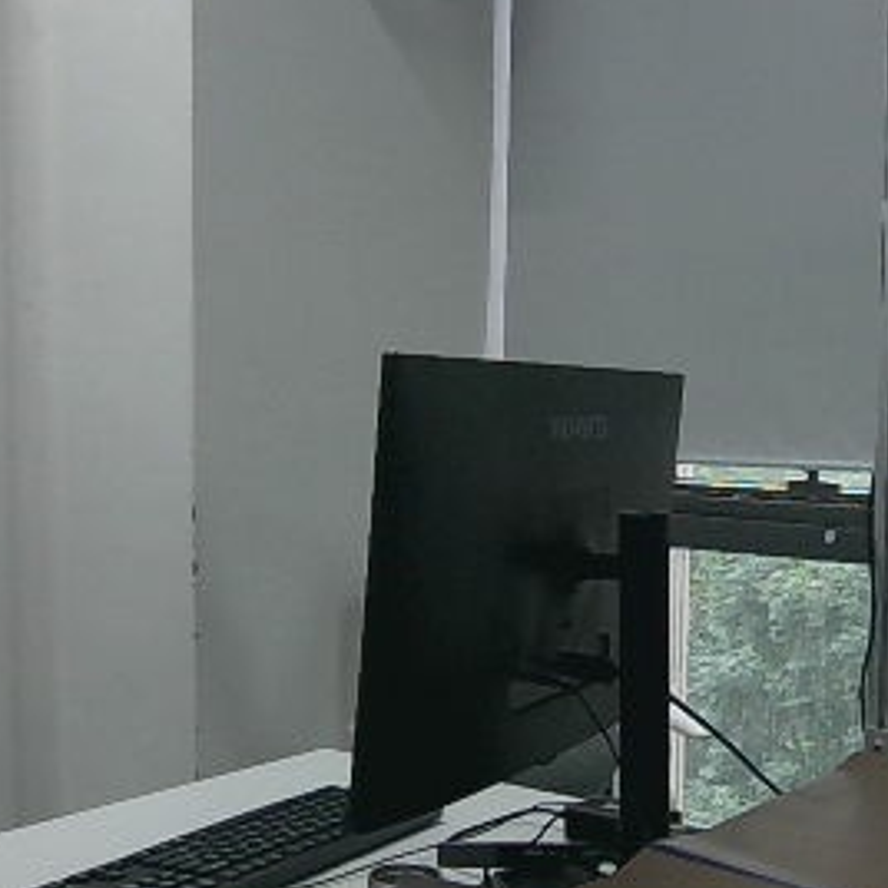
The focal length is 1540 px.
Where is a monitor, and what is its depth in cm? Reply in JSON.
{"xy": [521, 475], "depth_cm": 115.3}
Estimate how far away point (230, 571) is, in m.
2.444
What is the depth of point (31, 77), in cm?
243.8
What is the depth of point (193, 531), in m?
2.373
